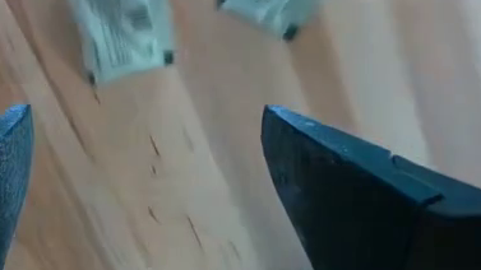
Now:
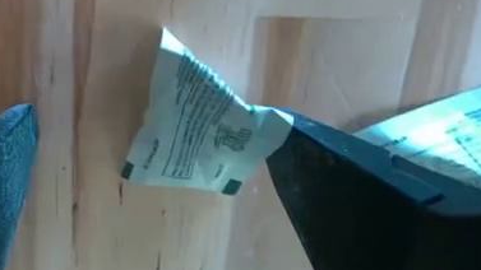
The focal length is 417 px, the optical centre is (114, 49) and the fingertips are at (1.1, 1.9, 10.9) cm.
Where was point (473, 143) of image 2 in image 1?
out of view
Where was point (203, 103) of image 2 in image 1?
[106, 5]
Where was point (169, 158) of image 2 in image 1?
[109, 53]
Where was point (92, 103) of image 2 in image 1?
[43, 42]
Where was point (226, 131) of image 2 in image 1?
[132, 15]
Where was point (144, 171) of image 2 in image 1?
[100, 71]
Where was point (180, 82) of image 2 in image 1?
out of view
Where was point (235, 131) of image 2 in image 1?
[137, 11]
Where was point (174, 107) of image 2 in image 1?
[92, 15]
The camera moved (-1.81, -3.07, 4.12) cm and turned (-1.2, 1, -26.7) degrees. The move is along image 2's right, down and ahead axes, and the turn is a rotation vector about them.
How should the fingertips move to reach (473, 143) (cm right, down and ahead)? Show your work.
In image 1: out of view, so can't triangulate
Depth by eye ≈ 11.1 cm
Right of the camera = (x - centre x) * depth / focal length = (473 - 114) * 11.1 / 417 = 9.6 cm
Down from the camera = (y - centre y) * depth / focal length = (143 - 49) * 11.1 / 417 = 2.5 cm
Offset = (right, down, depth) - fingertips = (9.6, 2.5, 11.1) - (1.1, 1.9, 10.9) = (8.5, 0.6, 0.2) cm
Between the fingers? no
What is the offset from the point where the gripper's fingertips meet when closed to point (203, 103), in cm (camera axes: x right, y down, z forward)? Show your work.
In image 1: (106, 5)
Lens distortion: small
With the camera's turn undone = (106, 5) rotated by (1.2, -1, 26.7) degrees = (122, -4)
Disparity in y = -4 - 103 = -107 px
Pixels from centre = -4 - 49 = -53 px
Depth = (focal length * move down - pixels from centre * move ahead) / disparity = (417 * (-3.07) - (-53) * 4.12) / (-107) = (-1280.19 - (-218.36)) / (-107) = -1061.83 / (-107) = 9.9 cm
Right of the camera = (x - centre x) * depth / focal length = (203 - 114) * 9.9 / 417 = 2.1 cm
Down from the camera = (y - centre y) * depth / focal length = (103 - 49) * 9.9 / 417 = 1.3 cm
Offset = (right, down, depth) - fingertips = (2.1, 1.3, 9.9) - (1.1, 1.9, 10.9) = (1.0, -0.6, -1.0) cm
Between the fingers? yes
